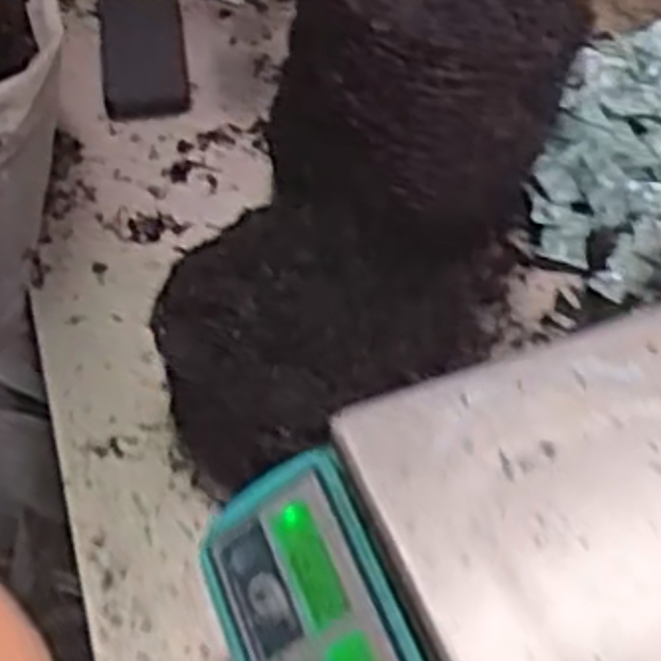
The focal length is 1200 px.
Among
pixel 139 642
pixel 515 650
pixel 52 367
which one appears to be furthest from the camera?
pixel 52 367

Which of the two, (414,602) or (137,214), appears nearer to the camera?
(414,602)

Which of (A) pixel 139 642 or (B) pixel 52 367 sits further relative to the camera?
(B) pixel 52 367

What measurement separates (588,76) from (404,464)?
490mm

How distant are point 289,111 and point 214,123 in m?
0.135

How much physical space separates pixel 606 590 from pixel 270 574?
17.6cm

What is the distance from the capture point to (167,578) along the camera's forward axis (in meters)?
0.764

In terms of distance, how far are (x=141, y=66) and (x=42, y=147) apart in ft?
0.502

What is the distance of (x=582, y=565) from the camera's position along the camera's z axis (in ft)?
1.936

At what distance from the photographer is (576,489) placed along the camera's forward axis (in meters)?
0.617

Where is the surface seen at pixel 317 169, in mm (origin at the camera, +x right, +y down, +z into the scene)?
(-10, -122, 903)

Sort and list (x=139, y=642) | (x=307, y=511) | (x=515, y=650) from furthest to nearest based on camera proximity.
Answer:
(x=139, y=642)
(x=307, y=511)
(x=515, y=650)

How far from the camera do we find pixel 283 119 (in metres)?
0.926

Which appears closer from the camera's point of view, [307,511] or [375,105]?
[307,511]

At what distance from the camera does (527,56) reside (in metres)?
0.763

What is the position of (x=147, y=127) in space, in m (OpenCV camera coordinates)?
(-0.155, -0.171, 1.008)

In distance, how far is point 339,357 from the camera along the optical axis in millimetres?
796

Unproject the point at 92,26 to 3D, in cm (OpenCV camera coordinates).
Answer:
(-22.4, -28.5, 111.4)

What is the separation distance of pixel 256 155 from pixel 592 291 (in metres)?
0.300

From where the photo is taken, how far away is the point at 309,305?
83.1 centimetres

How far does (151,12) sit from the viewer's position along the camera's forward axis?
1122 millimetres

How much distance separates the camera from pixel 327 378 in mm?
776

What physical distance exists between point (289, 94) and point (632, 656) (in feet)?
1.618
